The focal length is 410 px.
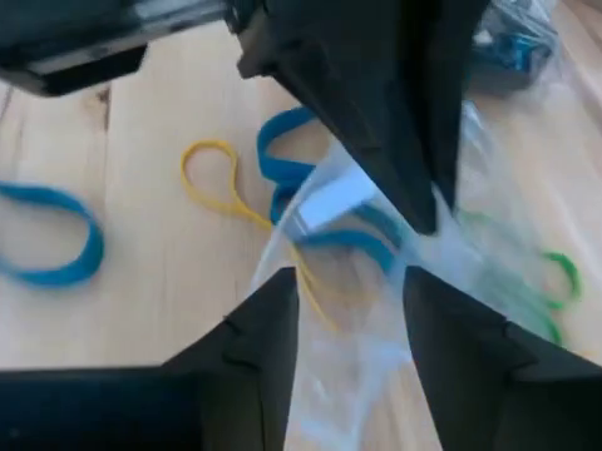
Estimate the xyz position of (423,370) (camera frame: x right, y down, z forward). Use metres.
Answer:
(0.028, 0.033, 0.092)

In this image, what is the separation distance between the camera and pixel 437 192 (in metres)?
0.122

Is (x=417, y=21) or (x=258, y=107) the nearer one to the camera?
(x=417, y=21)

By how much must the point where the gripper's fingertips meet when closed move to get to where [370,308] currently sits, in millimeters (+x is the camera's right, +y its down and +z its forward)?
(19, 24, 94)

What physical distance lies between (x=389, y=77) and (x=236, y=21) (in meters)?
0.043

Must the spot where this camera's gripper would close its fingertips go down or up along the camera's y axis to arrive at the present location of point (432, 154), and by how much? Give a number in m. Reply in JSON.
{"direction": "up", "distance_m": 0.039}

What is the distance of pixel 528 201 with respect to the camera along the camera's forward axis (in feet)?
0.807

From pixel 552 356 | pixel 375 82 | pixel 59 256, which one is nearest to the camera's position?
pixel 552 356

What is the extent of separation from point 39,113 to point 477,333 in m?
0.258

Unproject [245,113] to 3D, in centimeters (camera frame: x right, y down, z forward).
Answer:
(-3.4, -6.9, 25.3)

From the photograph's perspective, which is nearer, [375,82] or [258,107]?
[375,82]

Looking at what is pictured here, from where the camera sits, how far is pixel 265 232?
21.6 cm

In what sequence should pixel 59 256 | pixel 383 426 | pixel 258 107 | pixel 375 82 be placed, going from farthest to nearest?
1. pixel 258 107
2. pixel 59 256
3. pixel 383 426
4. pixel 375 82

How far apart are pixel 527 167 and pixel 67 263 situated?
27.3 cm

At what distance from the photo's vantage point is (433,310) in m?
0.085

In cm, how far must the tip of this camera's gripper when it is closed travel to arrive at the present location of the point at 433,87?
6.0

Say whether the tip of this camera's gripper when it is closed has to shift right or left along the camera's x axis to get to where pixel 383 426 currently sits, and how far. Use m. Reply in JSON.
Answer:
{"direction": "right", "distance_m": 0.021}

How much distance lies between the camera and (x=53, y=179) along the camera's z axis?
21.7cm

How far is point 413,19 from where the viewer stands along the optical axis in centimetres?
10.6

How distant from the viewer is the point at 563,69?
1.029 feet

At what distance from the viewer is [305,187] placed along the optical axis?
220mm

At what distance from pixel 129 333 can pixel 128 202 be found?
0.226 ft

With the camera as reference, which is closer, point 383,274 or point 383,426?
point 383,426

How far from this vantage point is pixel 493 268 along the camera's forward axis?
8.69 inches

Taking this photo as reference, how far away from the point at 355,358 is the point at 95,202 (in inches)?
5.99

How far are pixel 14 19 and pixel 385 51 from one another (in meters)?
0.078

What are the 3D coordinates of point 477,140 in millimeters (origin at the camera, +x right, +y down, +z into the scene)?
(118, -56, 265)
